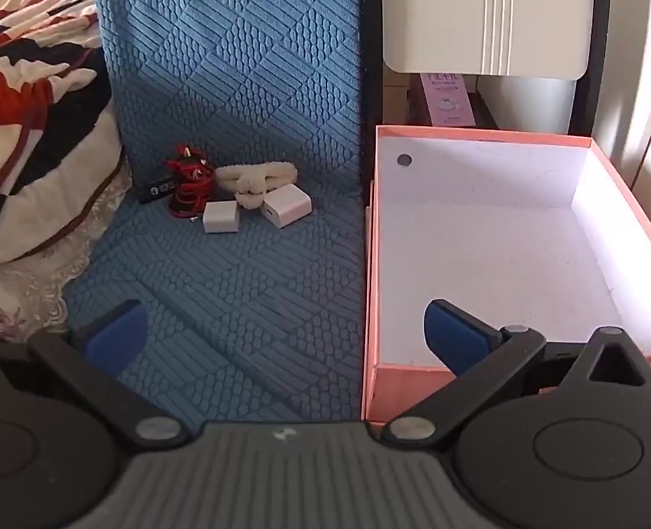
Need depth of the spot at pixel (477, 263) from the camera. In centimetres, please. Somewhere near 49.8 cm.
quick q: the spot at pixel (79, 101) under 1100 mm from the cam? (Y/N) Y.
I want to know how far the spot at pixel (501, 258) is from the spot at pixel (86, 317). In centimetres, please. About 49.6 cm apart.
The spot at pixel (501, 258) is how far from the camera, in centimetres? About 50.1 cm from the camera.
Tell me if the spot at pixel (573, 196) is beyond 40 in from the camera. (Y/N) N.
